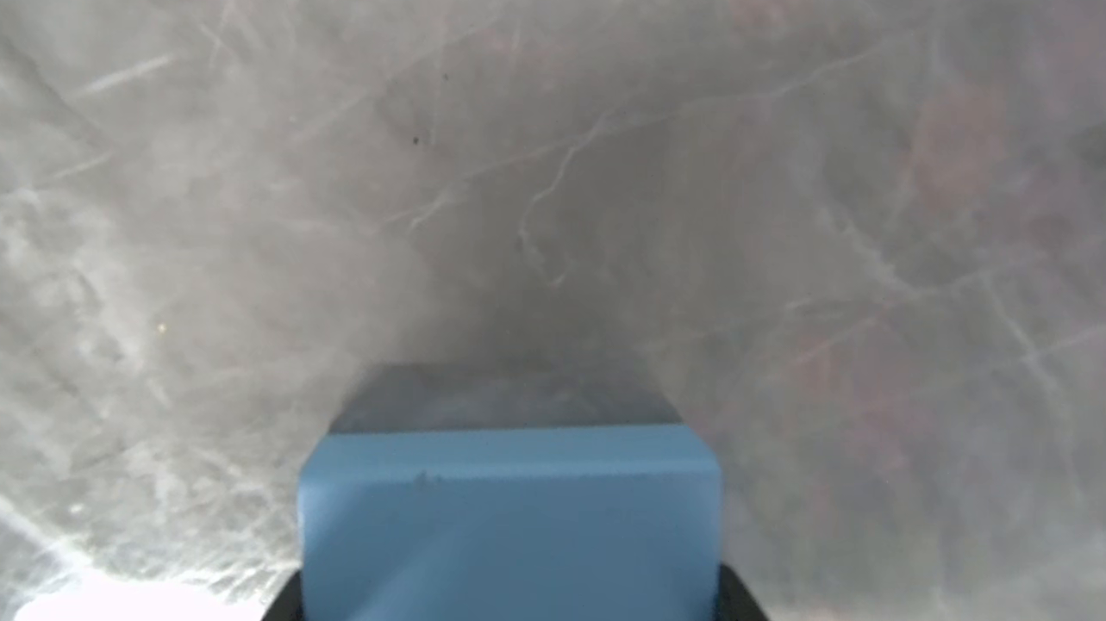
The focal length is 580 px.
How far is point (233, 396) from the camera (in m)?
0.094
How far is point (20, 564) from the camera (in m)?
0.095
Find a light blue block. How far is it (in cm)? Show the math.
Location: (505, 582)
Endpoints: (303, 555), (720, 533)
Size in pixels = √((720 − 303)² + (555 − 533)²) = 418 px
Real size ≈ 5.9 cm
Distance = focal length × real size / size in pixels = 580 × 5.9 / 418 = 8.2 cm
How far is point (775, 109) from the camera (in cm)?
9.3
